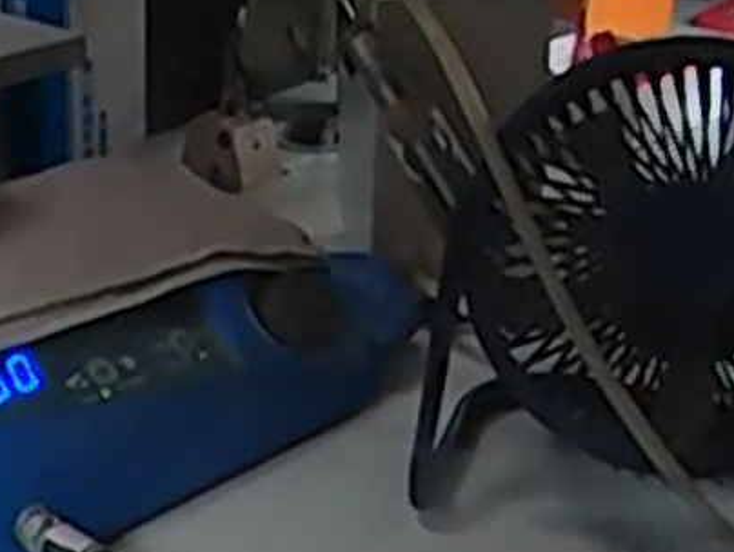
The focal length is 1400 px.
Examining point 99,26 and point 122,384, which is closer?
point 122,384

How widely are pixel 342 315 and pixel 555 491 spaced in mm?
128

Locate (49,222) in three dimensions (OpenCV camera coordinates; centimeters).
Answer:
(-13.6, -2.3, 60.1)

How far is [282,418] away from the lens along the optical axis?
0.606 m

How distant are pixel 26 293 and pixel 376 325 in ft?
0.562

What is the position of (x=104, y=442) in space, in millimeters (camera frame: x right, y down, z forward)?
(-101, 64, 541)

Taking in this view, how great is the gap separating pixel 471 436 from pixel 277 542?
0.379ft

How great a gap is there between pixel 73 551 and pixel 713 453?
10.31 inches

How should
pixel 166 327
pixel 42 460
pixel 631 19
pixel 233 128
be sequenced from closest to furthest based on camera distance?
pixel 42 460, pixel 166 327, pixel 233 128, pixel 631 19

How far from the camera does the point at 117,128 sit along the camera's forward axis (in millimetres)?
792

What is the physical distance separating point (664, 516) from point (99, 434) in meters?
0.222

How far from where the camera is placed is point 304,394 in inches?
24.14

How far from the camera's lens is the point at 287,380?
610mm

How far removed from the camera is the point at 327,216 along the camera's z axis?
844mm

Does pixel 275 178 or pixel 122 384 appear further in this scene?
pixel 275 178

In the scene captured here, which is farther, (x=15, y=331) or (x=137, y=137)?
(x=137, y=137)

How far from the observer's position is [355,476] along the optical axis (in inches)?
23.25

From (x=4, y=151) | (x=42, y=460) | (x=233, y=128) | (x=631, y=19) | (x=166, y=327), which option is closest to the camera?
(x=42, y=460)

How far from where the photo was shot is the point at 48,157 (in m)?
0.755

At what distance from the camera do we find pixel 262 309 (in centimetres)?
60.7

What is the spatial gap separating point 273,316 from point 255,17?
27.6 centimetres

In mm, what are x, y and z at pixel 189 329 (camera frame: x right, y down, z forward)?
(-73, 22, 578)

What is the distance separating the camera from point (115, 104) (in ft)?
2.582
